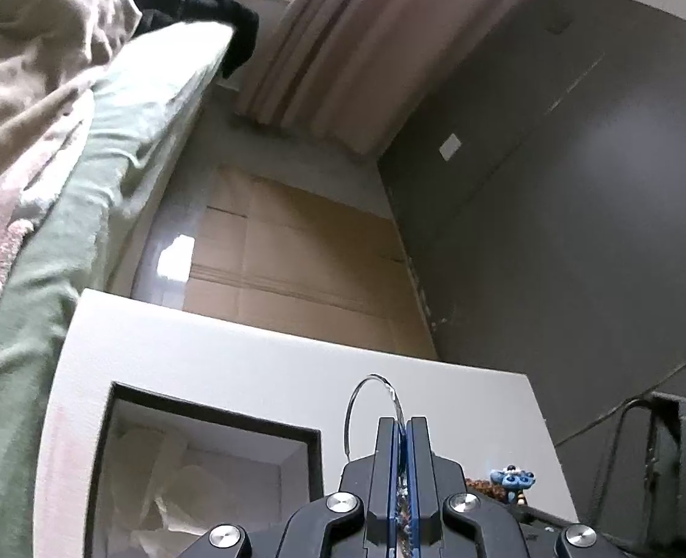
The estimated depth of the point at (667, 161) from the camera is 537 millimetres.
The estimated depth of the point at (431, 330) from the camera is 1085 millimetres.
The estimated depth of the point at (264, 225) from the camera is 1073 millimetres.
The estimated depth of the point at (447, 13) from the camera is 1126 millimetres.
The estimated depth of the point at (660, 101) from the camera is 558 millimetres.
The estimated depth of the point at (493, 18) from the camera is 1137 millimetres.
